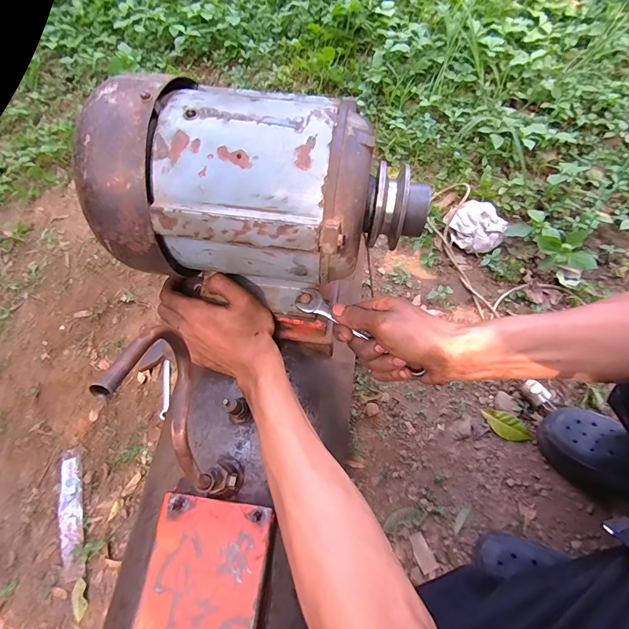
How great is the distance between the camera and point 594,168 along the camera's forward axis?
83.7 centimetres

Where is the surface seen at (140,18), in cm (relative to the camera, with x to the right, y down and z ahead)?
(-50.2, -85.5, 102.9)

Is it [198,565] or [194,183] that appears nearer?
[194,183]

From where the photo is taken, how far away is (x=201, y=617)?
0.301m

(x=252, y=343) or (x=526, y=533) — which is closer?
(x=252, y=343)

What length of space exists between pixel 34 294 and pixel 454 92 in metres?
1.123

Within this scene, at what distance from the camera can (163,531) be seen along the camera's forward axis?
32.8 cm

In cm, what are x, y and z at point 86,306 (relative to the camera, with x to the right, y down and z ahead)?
(-50.1, -1.7, 78.2)

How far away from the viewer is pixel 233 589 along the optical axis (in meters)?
0.308

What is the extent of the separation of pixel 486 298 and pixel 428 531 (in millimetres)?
464

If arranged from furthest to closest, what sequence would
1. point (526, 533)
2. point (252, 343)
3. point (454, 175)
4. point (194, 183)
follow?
point (454, 175)
point (526, 533)
point (252, 343)
point (194, 183)

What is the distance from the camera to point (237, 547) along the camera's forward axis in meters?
0.322

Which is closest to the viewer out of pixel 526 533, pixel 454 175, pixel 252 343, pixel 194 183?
pixel 194 183

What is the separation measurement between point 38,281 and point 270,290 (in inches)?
28.44

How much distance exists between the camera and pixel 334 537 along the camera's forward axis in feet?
0.796

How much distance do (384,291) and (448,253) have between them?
0.170m

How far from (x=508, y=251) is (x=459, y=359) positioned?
615mm

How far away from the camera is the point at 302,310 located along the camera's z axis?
363mm

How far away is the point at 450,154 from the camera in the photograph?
2.874ft

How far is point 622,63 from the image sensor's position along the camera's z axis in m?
0.910

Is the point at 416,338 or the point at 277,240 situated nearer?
the point at 277,240

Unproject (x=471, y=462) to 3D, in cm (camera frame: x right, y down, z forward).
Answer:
(27.6, 26.0, 62.6)

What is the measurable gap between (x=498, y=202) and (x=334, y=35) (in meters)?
0.658
